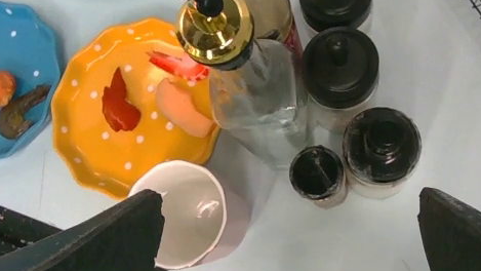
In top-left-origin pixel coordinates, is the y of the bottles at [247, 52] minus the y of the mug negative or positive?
negative

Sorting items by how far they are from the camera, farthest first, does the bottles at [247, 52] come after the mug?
yes

